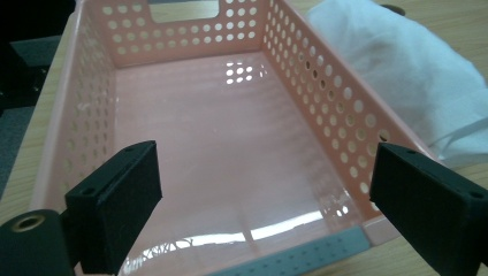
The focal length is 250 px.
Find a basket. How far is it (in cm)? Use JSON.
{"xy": [228, 85], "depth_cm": 29.9}
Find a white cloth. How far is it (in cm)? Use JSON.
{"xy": [429, 83], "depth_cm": 19.7}
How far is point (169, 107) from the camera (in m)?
0.272
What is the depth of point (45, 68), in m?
1.250
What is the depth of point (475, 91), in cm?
18.5
